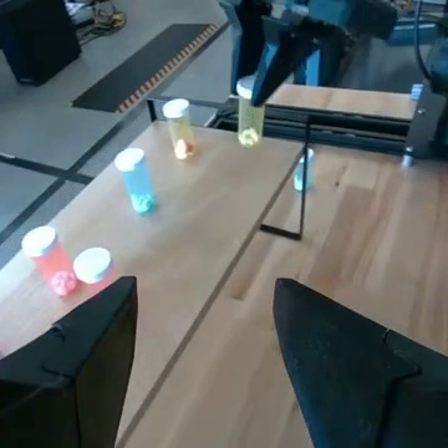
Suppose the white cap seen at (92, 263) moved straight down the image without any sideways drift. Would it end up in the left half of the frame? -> yes
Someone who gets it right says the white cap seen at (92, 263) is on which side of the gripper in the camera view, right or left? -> left
